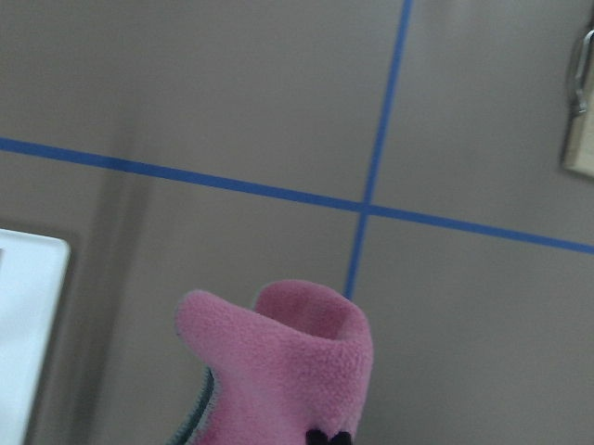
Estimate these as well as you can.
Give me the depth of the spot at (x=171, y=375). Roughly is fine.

40 centimeters

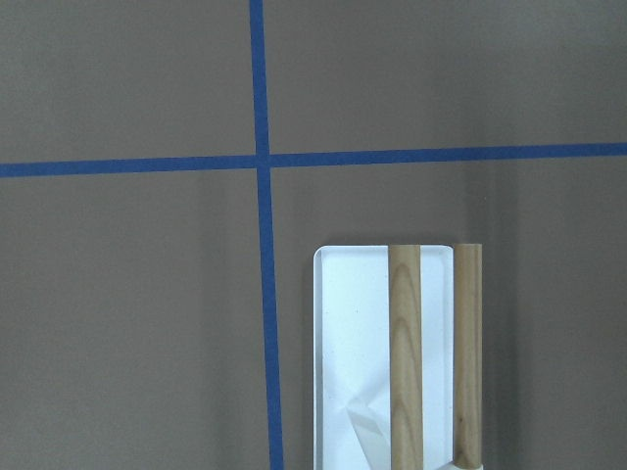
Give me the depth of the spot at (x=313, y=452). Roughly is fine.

34 centimeters

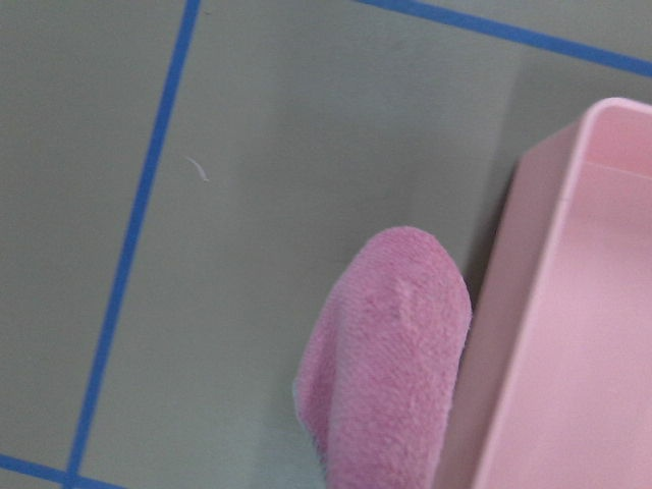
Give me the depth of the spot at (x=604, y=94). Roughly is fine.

33 centimeters

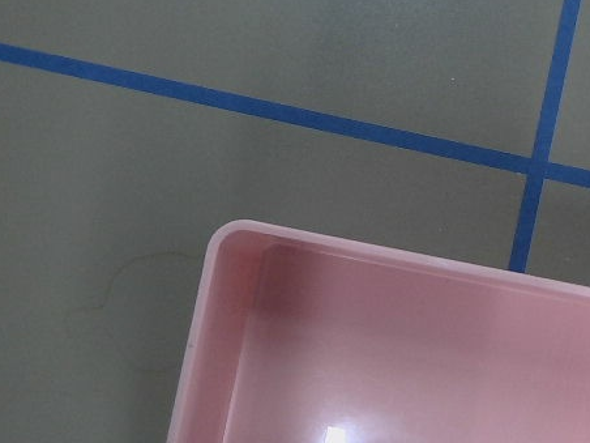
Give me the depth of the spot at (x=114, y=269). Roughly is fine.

36 centimeters

